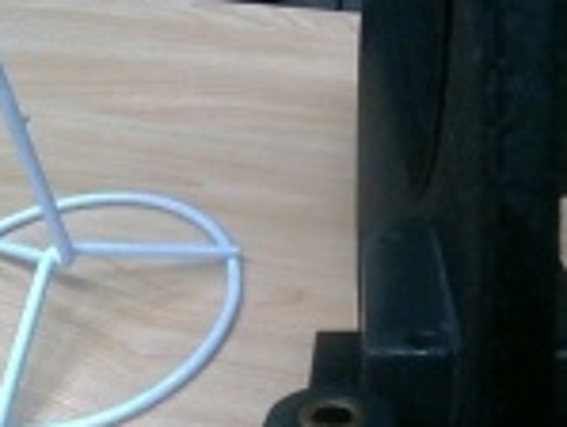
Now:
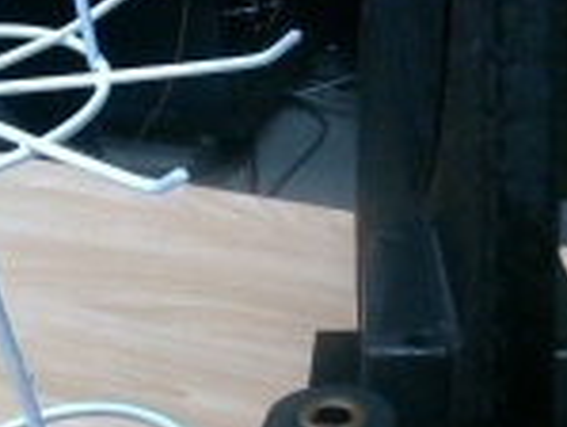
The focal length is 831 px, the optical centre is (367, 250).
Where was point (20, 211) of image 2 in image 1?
[22, 30]
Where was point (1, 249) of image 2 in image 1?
[2, 64]
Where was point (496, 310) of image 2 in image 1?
on the gripper
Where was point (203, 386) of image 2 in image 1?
[220, 176]
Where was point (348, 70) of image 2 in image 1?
out of view
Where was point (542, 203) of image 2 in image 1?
on the gripper
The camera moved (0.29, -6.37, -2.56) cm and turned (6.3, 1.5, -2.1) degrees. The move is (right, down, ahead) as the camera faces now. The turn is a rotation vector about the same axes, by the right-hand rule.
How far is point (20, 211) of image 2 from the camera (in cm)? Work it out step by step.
Same point in image 1: (22, 30)
Lens distortion: small
Corrected for the turn = (22, 30) rotated by (-6.3, -1.5, 2.1) degrees = (11, 111)
Parallax in y = 111 − 211 = -100 px
Pixels from centre = 111 − 250 = -139 px
Depth = (focal length × move down − pixels from centre × move ahead) / parallax = (831 × (-6.37) − (-139) × (-2.56)) / (-100) = (-5293.47 − 355.84) / (-100) = -5649.31 / (-100) = 56.5 cm
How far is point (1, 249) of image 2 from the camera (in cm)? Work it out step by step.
Same point in image 1: (2, 64)
Lens distortion: small
Corrected for the turn = (2, 64) rotated by (-6.3, -1.5, 2.1) degrees = (-12, 143)
Parallax in y = 143 − 249 = -106 px
Pixels from centre = 143 − 250 = -107 px
Depth = (focal length × move down − pixels from centre × move ahead) / parallax = (831 × (-6.37) − (-107) × (-2.56)) / (-106) = (-5293.47 − 273.92) / (-106) = -5567.39 / (-106) = 52.5 cm
